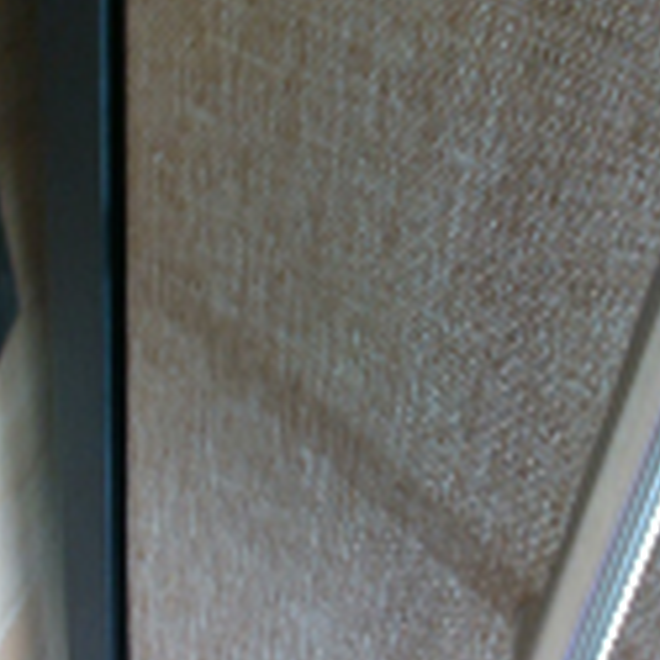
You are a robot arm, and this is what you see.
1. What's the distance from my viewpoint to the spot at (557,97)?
Roughly 105 mm from the viewpoint.
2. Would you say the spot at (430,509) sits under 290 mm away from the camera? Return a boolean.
true
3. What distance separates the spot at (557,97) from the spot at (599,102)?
6 mm
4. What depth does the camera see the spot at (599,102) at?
About 104 mm.
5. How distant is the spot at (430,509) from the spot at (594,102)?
Around 69 mm.
